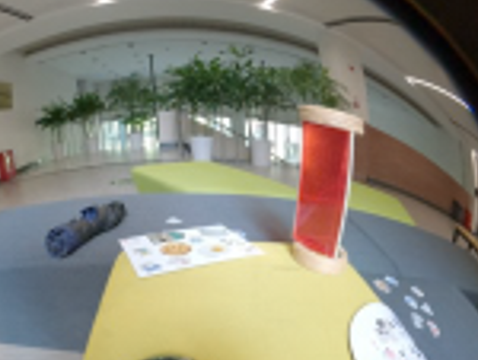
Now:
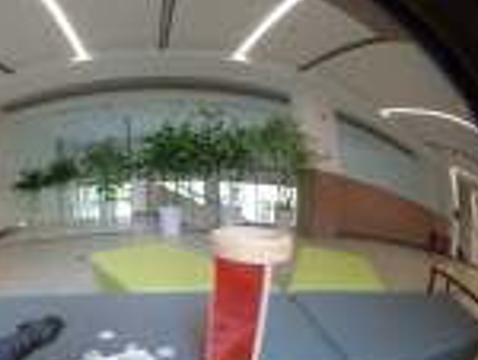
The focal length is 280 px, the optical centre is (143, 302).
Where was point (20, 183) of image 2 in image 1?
[43, 119]
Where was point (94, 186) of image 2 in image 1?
[119, 119]
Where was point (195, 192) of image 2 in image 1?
[225, 126]
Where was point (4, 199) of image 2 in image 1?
[27, 135]
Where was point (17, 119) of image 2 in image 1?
[37, 60]
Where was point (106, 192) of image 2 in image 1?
[132, 125]
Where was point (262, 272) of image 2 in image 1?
[347, 138]
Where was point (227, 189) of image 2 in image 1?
[258, 124]
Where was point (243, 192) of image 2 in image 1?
[272, 131]
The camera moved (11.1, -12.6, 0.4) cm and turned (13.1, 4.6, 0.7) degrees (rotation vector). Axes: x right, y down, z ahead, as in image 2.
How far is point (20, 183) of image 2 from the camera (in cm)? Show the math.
In image 1: (43, 119)
Lens distortion: too large to triangulate
Depth ≈ 562.6 cm
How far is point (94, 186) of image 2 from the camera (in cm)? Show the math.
In image 1: (119, 119)
Lens distortion: too large to triangulate
Depth ≈ 577.0 cm
